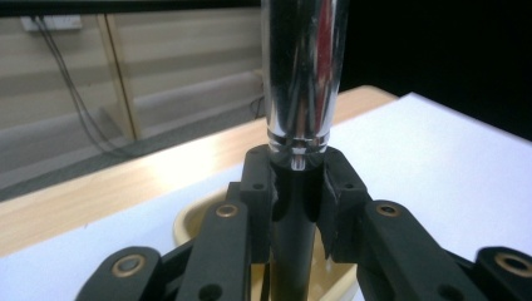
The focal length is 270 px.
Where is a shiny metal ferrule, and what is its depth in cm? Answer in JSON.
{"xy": [304, 23], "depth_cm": 6.3}
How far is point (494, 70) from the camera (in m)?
0.82
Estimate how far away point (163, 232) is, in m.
0.25
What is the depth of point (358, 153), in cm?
37.9
